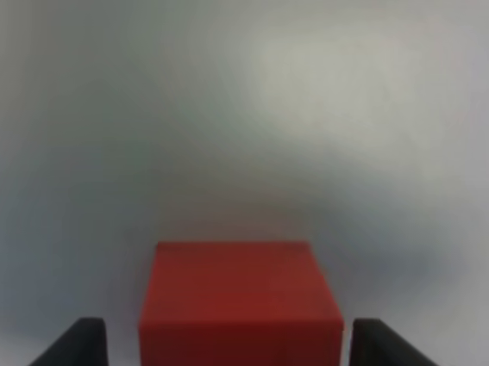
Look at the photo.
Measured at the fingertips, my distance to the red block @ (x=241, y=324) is 0.024 meters.
